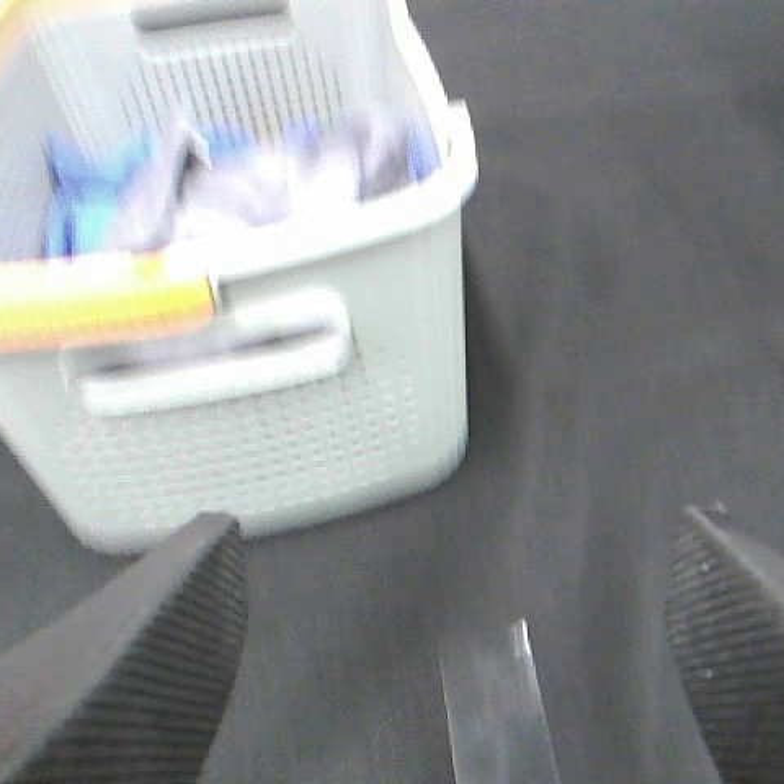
Straight-line range from the fingertips to the basket at [312, 410]: 27 centimetres.
